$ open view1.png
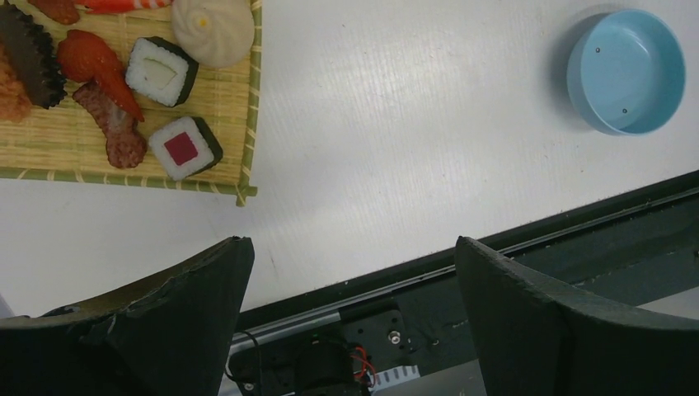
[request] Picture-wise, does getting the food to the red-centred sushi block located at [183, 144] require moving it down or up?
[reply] down
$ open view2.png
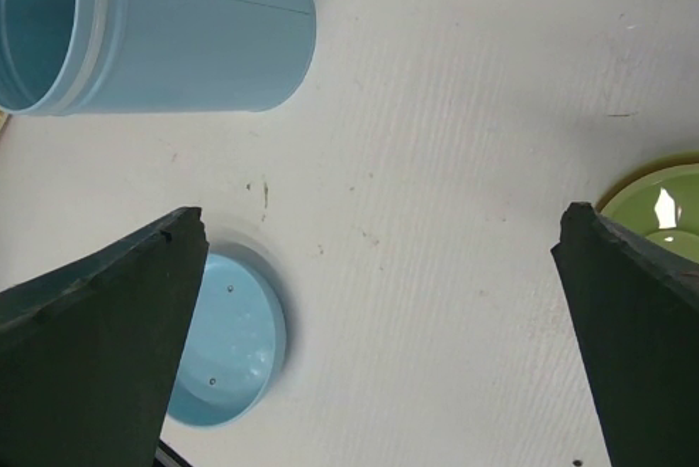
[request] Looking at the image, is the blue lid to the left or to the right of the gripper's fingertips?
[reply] left
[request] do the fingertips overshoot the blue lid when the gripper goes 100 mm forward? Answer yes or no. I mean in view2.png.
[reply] Yes.
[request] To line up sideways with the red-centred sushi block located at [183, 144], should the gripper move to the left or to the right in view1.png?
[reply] left
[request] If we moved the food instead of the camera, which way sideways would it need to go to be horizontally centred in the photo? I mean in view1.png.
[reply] right
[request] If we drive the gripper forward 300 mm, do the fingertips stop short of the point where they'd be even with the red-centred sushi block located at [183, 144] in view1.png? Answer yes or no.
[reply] No.
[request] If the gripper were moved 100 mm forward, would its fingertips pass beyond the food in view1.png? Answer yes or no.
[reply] No.
